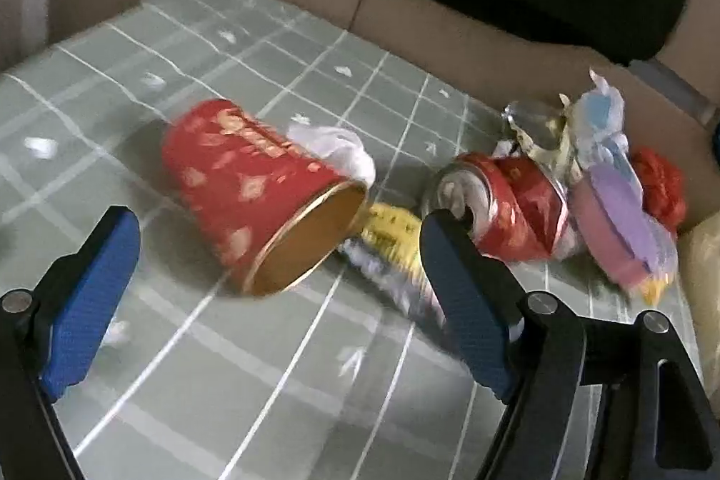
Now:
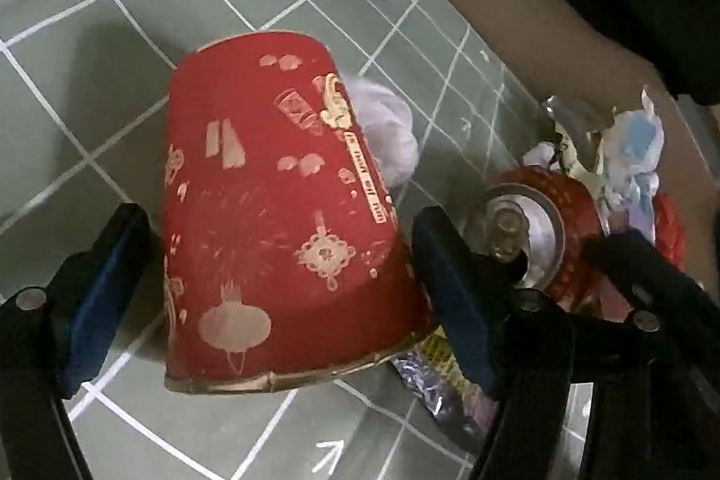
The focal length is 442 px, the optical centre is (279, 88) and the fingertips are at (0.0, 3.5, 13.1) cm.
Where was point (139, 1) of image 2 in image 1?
[174, 114]
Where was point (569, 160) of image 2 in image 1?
[526, 146]
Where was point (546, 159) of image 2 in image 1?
[505, 152]
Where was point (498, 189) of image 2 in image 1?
[442, 171]
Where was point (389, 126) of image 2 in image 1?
[346, 150]
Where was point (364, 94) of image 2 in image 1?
[324, 134]
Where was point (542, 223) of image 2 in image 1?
[480, 186]
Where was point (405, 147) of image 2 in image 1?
[359, 159]
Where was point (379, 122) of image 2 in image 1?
[338, 149]
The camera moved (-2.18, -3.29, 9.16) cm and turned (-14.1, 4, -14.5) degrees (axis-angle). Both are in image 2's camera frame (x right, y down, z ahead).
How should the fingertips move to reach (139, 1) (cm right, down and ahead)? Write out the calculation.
In image 1: (174, 114)
Lens distortion: too large to triangulate
Depth by eye: about 16.3 cm
Right of the camera: about -5.4 cm
Down from the camera: about -3.4 cm
Offset = (right, down, depth) - fingertips = (-5.4, -3.4, 16.3) - (0.0, 3.5, 13.1) = (-5.4, -6.9, 3.2) cm
Between the fingers? no
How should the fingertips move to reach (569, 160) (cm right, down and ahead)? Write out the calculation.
In image 1: (526, 146)
Lens distortion: too large to triangulate
Depth by eye: about 24.5 cm
Right of the camera: about 19.3 cm
Down from the camera: about 4.8 cm
Offset = (right, down, depth) - fingertips = (19.3, 4.8, 24.5) - (0.0, 3.5, 13.1) = (19.3, 1.3, 11.4) cm
Between the fingers? no
